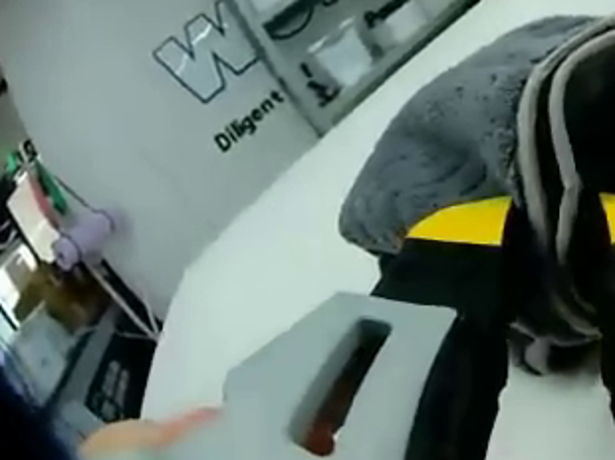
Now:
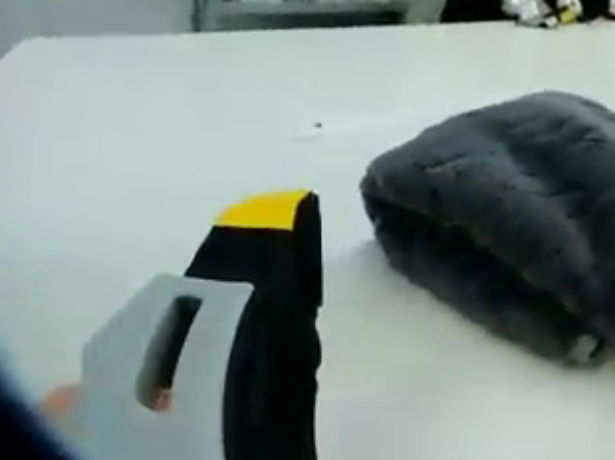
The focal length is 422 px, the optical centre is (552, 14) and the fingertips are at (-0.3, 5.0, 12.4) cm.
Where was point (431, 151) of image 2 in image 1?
[360, 184]
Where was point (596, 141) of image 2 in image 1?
[459, 90]
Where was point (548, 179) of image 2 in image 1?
[445, 158]
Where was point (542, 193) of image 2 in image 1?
[439, 178]
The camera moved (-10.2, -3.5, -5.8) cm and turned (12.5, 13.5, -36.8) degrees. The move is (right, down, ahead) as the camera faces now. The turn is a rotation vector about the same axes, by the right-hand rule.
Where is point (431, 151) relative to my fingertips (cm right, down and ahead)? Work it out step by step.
Match in image 1: (360, 184)
Lens distortion: too large to triangulate
Depth ≈ 18.4 cm
Right of the camera ≈ -5.6 cm
Down from the camera ≈ 6.4 cm
From the fingertips = (right, down, depth) - fingertips = (-5.6, 6.4, 18.4) - (-0.3, 5.0, 12.4) = (-5.3, 1.4, 6.0) cm
If I closed now, would that point be between the fingertips? no
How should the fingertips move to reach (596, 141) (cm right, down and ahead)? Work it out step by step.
Match in image 1: (459, 90)
Lens distortion: small
Without the rotation = (459, 90) rotated by (-12.5, -13.5, 36.8) degrees = (282, 78)
Parallax in x = 282 - 596 = -314 px
Pixels from centre = 282 - 552 = -270 px
Depth = (focal length × move right - pixels from centre × move ahead) / parallax = (422 × (-10.2) - (-270) × (-5.8)) / (-314) = (-4304.4 - 1566) / (-314) = -5870.4 / (-314) = 18.7 cm
Right of the camera ≈ 2.0 cm
Down from the camera ≈ 5.8 cm
From the fingertips = (right, down, depth) - fingertips = (2.0, 5.8, 18.7) - (-0.3, 5.0, 12.4) = (2.3, 0.8, 6.3) cm
If I closed now, would that point be between the fingertips? no
